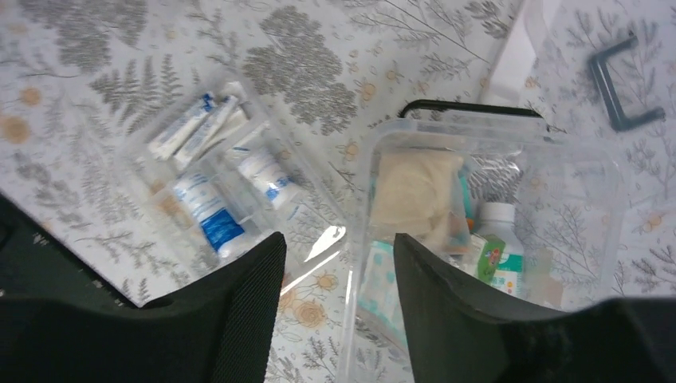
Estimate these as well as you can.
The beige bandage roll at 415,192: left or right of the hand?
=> Right.
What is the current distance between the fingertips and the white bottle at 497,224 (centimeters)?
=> 23.0 centimeters.
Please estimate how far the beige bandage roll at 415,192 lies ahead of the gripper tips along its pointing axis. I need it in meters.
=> 0.097 meters.
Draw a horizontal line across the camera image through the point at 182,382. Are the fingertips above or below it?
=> Above.
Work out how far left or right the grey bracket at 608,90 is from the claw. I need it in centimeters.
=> Right: 24.7 centimeters.
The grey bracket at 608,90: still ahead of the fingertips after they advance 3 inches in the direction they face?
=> Yes.
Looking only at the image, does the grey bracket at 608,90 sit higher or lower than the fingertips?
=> Higher.
